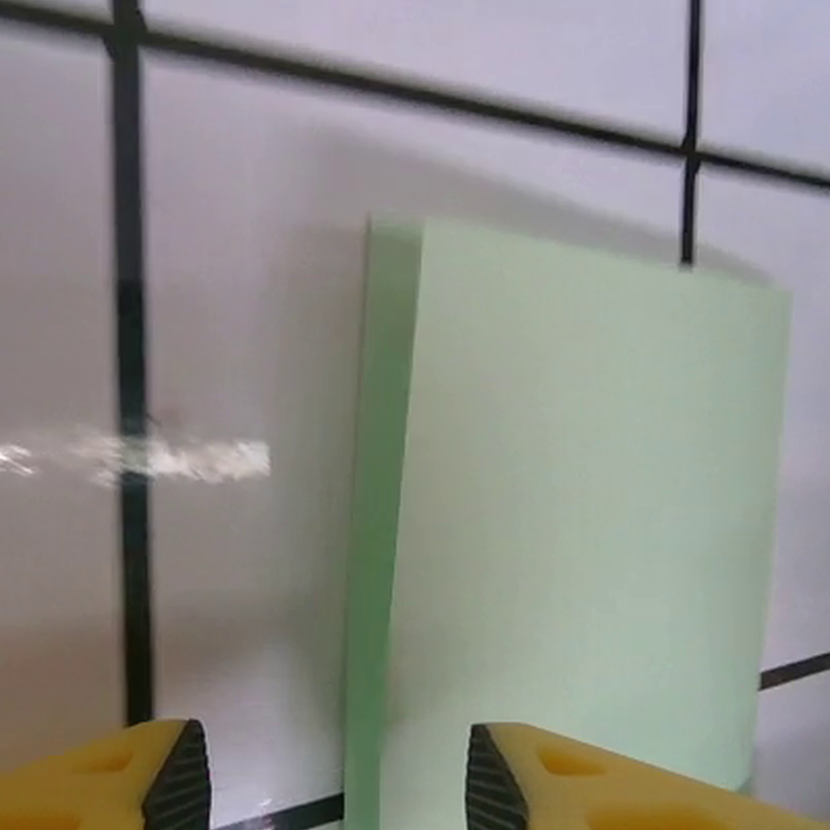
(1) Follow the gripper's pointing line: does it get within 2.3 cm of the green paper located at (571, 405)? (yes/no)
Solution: no
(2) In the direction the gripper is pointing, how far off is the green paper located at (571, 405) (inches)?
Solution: 2.1 in
